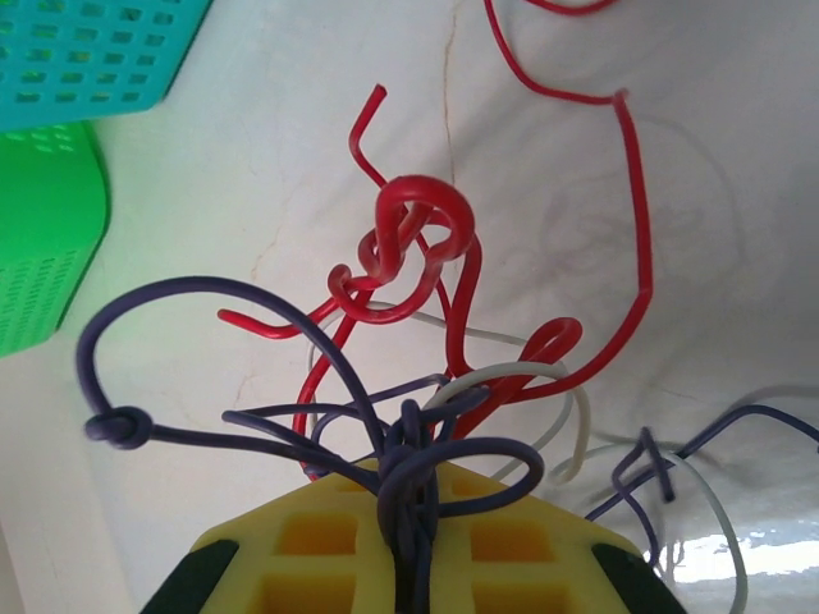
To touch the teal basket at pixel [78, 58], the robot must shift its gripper 12.6 centimetres left, 7.2 centimetres up and 13.9 centimetres forward.
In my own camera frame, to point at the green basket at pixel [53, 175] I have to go up.
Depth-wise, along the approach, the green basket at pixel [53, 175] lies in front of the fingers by 19.6 centimetres.
